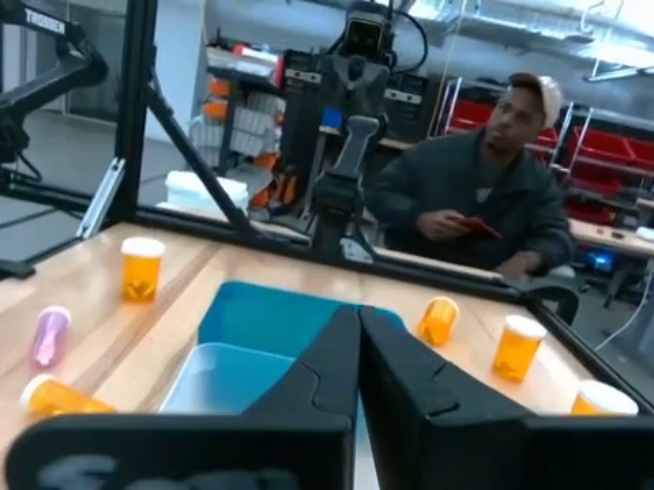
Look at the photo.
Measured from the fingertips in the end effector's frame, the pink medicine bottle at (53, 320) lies 24.5 cm to the left, 14.7 cm down and 25.2 cm forward.
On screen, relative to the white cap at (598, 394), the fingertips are higher.
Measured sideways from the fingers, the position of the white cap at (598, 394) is 24.0 cm to the right.
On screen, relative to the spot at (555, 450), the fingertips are higher.
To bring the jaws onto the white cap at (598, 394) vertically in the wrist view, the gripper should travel 19.9 cm down.
